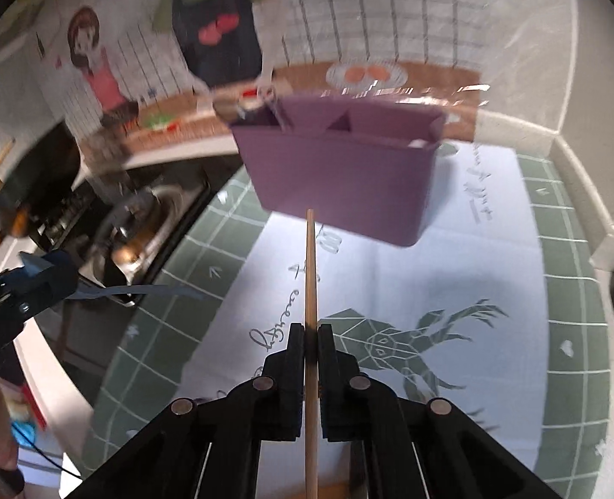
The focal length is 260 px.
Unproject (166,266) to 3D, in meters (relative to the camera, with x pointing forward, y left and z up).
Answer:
(0.254, 0.151, -0.017)

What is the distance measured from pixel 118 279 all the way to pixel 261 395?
0.261 meters

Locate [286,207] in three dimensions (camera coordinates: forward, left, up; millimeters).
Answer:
(278, 22, 44)

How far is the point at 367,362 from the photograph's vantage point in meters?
0.179

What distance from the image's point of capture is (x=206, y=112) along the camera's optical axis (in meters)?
0.447

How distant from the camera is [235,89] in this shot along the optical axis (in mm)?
394

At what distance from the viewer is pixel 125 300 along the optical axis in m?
0.250

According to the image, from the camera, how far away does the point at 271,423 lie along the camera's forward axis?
0.062m

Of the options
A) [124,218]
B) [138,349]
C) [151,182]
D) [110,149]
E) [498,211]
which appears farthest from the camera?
[110,149]

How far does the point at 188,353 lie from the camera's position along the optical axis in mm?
205

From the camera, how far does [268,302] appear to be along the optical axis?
228mm

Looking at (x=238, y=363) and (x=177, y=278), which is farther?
(x=177, y=278)

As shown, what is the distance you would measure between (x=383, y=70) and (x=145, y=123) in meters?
0.548

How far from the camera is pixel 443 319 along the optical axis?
0.185 meters

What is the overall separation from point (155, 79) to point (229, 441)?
2.014 feet

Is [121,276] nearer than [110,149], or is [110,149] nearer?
[121,276]

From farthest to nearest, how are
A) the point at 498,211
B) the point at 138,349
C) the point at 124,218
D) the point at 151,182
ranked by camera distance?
the point at 151,182 > the point at 124,218 > the point at 498,211 > the point at 138,349

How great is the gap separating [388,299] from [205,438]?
0.178m

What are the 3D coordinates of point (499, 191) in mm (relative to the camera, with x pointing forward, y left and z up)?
(249, -229, 72)

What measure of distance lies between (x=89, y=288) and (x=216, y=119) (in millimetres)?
373

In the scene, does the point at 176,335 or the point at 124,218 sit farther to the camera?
the point at 124,218

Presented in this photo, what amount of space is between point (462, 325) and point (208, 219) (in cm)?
28.3

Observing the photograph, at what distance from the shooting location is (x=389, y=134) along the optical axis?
0.224 m
